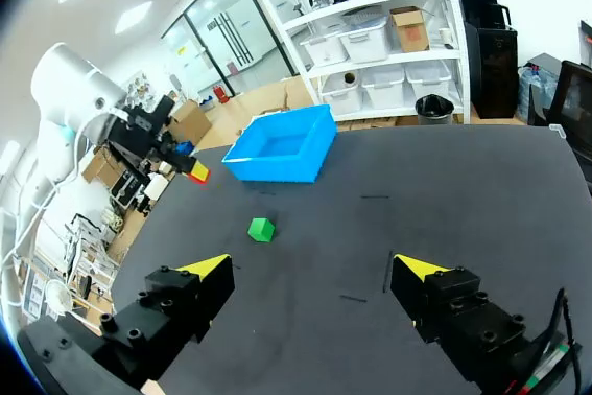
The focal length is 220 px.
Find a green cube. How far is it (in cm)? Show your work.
Pixel: (261, 229)
Edges: (247, 230), (274, 230)
Apparent size = 274 − 247 = 27 px
Actual size ≈ 4.5 cm
Distance = focal length × actual size ÷ apparent size = 220 × 4.5 ÷ 27 = 36.7 cm
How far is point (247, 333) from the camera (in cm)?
25.4
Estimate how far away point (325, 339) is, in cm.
22.1
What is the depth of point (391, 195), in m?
0.330
